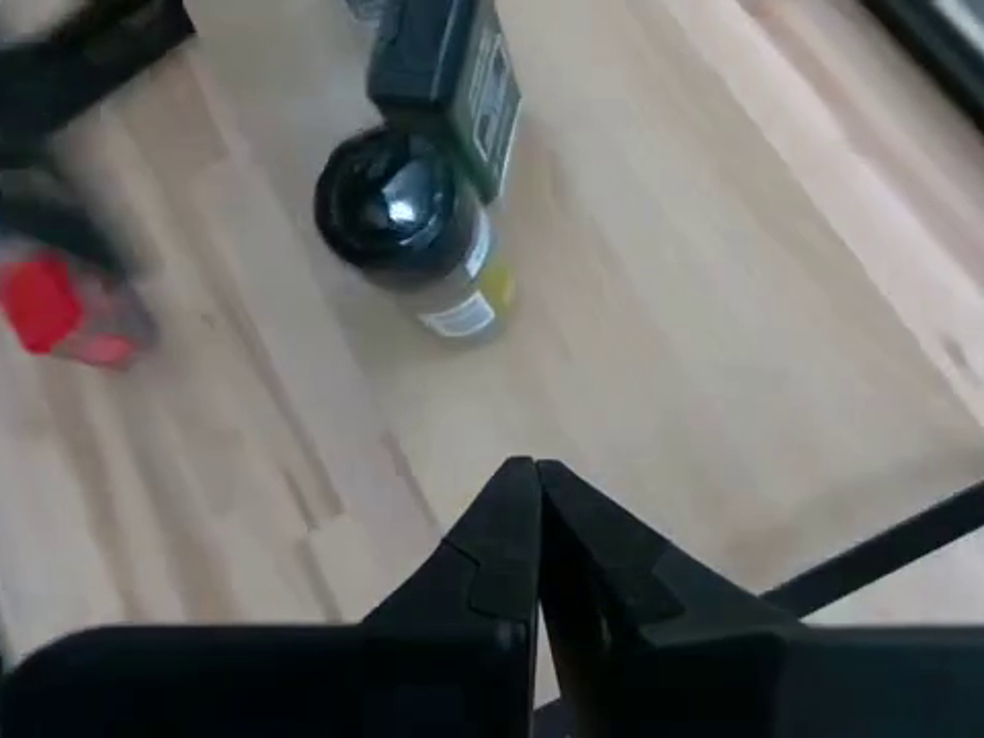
Question: How wide should I open the fingers to get around the dark-lidded jar at 404,224? Tell me briefly.
Answer: About 3.9 cm across.

